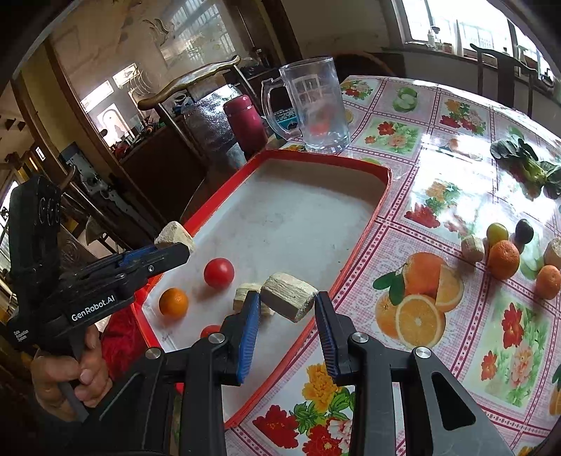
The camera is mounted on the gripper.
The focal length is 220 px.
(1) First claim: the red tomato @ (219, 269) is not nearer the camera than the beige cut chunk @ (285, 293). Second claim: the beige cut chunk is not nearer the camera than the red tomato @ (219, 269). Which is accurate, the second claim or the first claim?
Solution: the first claim
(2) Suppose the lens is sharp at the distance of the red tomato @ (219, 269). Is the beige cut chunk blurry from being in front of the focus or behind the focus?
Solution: in front of the focus
